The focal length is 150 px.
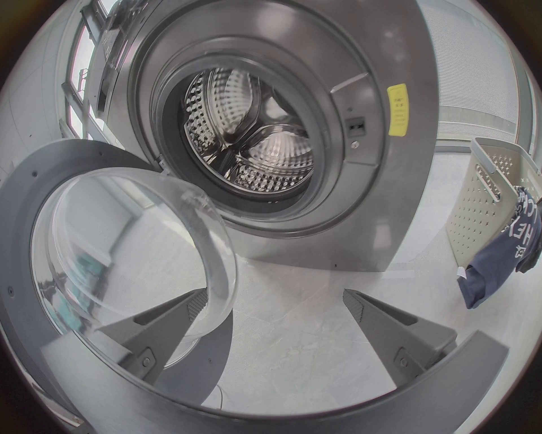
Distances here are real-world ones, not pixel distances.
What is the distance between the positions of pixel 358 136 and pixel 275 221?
0.771 feet

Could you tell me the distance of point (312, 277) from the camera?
50.2cm

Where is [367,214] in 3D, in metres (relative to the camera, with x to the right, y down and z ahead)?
(0.163, -0.003, 0.223)

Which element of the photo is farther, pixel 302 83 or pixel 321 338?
pixel 321 338

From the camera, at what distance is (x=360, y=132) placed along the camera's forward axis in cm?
13.5

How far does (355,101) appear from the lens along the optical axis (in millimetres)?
111

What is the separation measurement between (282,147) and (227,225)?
0.32 metres

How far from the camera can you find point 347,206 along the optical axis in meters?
0.23

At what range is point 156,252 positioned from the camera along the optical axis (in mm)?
1121

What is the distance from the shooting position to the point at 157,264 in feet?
3.26

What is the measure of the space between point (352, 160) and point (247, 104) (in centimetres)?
40.1

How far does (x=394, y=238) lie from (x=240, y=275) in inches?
23.45

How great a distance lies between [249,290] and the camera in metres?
0.57

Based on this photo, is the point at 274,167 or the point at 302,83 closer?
the point at 302,83

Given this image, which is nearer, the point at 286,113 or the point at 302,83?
the point at 302,83

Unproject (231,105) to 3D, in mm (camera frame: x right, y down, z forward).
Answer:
(-136, -376, 415)

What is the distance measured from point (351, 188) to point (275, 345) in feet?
1.71

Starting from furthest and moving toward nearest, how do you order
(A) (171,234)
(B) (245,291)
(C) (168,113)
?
(A) (171,234), (B) (245,291), (C) (168,113)

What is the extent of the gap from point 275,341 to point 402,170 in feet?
1.85

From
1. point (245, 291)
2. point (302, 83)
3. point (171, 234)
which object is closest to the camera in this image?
point (302, 83)

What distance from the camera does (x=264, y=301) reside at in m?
0.52

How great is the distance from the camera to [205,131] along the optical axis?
1.510 feet

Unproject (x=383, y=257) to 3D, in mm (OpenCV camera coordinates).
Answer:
(292, 106, 318)
